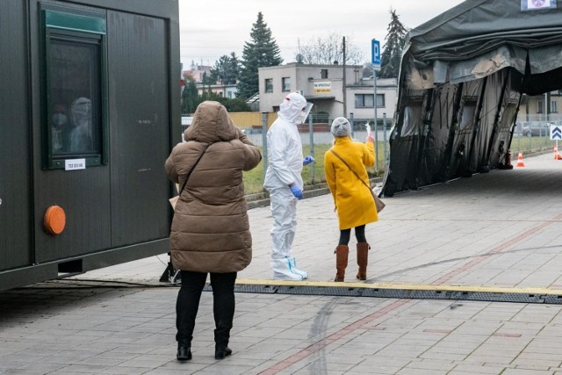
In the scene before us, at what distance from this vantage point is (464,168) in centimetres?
2512

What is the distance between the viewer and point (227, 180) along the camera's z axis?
684 centimetres

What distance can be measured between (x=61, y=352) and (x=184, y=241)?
1355 millimetres

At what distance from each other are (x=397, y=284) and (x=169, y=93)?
302cm

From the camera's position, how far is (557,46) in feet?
59.9

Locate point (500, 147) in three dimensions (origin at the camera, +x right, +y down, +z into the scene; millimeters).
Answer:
(6256, -1128, 28406)

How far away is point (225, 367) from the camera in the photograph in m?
6.64

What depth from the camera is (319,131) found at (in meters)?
42.6

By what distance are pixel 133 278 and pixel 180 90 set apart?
2.14m

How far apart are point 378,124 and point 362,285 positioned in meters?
54.3

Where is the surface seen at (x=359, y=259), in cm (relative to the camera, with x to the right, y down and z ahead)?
(79, 73, 1005)

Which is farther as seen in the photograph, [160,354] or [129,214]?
[129,214]

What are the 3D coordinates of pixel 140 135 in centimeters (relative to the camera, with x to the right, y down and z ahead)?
(-138, -51, 976)

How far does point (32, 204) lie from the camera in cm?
833

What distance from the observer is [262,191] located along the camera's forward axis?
2038 centimetres

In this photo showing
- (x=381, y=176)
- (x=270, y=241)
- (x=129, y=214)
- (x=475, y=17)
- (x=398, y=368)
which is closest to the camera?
(x=398, y=368)

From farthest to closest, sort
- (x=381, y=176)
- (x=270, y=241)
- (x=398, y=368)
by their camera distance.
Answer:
1. (x=381, y=176)
2. (x=270, y=241)
3. (x=398, y=368)

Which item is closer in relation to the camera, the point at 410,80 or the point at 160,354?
the point at 160,354

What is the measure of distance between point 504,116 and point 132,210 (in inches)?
772

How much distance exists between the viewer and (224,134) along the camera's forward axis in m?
6.87

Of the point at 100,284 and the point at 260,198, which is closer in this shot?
the point at 100,284

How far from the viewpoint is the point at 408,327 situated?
7750 millimetres

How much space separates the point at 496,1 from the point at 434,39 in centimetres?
133
